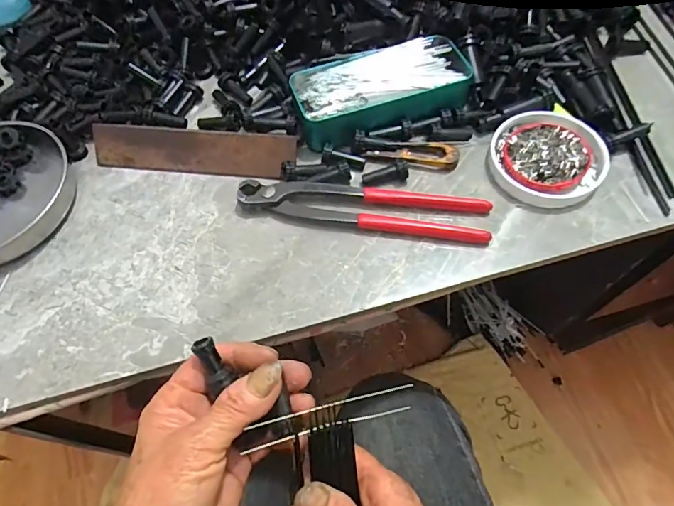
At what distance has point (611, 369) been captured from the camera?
42.99 inches

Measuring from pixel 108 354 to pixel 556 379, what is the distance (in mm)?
1048

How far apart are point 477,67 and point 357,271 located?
22.6 cm

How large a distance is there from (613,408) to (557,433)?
151 millimetres

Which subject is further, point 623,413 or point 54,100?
point 623,413

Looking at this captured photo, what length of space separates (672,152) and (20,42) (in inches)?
25.60

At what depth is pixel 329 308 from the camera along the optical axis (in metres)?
0.33

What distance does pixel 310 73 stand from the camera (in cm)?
40.8

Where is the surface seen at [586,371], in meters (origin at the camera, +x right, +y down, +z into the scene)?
(0.593, 0.282, 1.093)

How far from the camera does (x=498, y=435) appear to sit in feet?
3.35

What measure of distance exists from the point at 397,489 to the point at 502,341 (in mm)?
898

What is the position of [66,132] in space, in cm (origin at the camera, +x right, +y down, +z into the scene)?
(-24.5, -10.9, 40.4)

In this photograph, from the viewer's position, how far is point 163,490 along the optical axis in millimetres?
214

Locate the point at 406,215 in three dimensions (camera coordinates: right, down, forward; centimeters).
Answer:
(5.6, -3.0, 36.8)

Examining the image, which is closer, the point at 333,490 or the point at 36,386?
the point at 333,490

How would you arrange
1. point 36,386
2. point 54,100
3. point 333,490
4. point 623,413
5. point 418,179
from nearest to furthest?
point 333,490 → point 36,386 → point 418,179 → point 54,100 → point 623,413

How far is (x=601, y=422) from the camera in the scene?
105.2cm

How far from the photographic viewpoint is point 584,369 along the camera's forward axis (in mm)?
1093

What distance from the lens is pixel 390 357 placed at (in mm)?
1117

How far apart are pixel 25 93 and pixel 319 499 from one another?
45.6cm

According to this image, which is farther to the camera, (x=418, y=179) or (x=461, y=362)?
(x=461, y=362)

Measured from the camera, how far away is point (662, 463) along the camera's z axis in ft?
3.33

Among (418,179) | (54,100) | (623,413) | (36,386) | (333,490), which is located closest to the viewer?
(333,490)
